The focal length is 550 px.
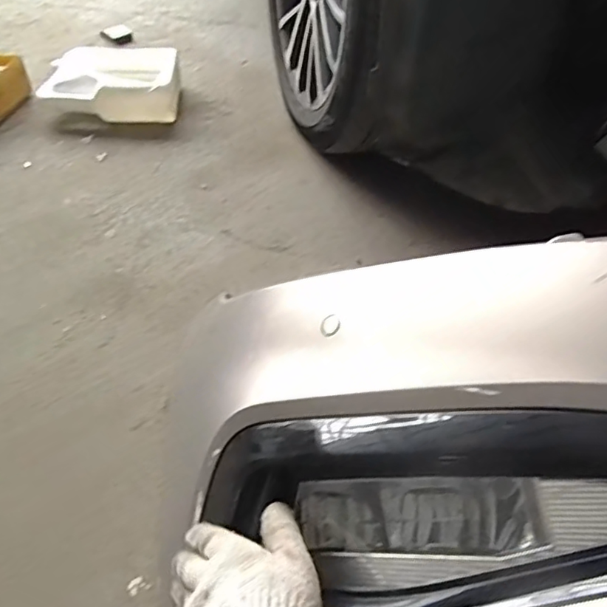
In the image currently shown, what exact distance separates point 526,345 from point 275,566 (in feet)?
0.711

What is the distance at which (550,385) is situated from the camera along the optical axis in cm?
33.0

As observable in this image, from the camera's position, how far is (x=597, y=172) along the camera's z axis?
0.914m

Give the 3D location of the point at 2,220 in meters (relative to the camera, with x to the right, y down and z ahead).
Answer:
(-0.579, -0.160, 1.054)

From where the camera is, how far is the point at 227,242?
40.79 inches

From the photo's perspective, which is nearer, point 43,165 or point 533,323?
point 533,323

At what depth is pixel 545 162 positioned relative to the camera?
0.933 m

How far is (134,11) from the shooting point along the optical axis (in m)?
1.731

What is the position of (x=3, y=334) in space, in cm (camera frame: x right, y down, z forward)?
(-48.4, 4.9, 88.2)

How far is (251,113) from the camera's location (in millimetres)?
1367

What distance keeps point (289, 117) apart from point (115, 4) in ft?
2.886

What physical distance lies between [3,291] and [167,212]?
32.8cm

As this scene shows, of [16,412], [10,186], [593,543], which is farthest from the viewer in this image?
[10,186]

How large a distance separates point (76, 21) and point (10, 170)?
0.755 metres

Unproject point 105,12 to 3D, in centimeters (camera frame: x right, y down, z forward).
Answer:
(-61.5, -90.1, 169.7)

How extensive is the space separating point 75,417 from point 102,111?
78.2 centimetres

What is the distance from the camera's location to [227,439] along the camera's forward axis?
1.492ft

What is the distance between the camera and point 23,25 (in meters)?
1.635

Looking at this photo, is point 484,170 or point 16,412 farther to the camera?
point 484,170

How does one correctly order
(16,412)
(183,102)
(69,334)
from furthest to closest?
(183,102) → (69,334) → (16,412)

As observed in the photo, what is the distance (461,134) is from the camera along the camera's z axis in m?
0.940

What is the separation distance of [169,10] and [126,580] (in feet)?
5.605

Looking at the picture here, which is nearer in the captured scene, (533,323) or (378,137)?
(533,323)
